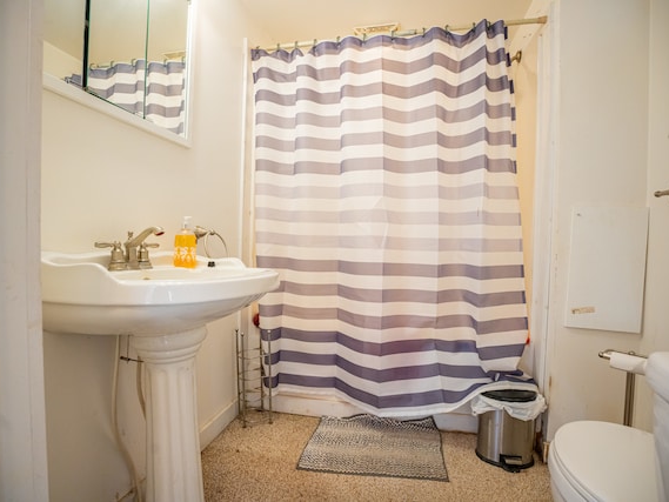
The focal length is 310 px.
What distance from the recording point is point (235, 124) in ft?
5.18

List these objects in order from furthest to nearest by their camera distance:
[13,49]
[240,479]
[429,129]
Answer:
[429,129]
[240,479]
[13,49]

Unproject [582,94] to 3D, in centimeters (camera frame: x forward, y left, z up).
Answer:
(132, -102, 65)

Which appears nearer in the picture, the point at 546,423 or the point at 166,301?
the point at 166,301

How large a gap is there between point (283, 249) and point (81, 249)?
863mm

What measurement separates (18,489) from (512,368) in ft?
5.15

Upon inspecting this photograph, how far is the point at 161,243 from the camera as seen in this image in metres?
1.11

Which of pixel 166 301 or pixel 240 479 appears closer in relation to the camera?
pixel 166 301

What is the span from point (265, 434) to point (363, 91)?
1680 mm

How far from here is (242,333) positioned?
1637mm

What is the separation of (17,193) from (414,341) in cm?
142

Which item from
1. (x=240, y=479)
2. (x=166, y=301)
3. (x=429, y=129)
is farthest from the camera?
(x=429, y=129)

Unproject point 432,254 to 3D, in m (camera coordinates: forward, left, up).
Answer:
(1.43, -0.44, -0.02)

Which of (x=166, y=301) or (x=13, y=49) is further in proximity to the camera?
(x=166, y=301)

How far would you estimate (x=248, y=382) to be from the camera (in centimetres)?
165

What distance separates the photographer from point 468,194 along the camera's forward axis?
4.70 feet

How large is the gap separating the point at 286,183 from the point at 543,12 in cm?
142

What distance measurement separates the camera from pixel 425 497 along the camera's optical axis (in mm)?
1135

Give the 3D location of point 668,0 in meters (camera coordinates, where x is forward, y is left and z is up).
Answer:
(1.22, -1.26, 0.95)

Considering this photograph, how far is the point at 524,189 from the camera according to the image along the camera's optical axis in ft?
5.76

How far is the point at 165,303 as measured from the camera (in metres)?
0.60

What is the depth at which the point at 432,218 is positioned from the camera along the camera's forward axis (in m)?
1.43

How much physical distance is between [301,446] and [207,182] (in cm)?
124
